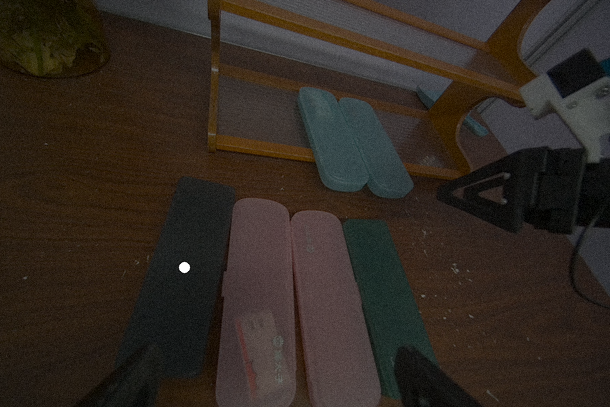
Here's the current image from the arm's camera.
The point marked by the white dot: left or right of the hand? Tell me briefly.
Left!

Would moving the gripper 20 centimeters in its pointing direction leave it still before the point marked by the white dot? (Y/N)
N

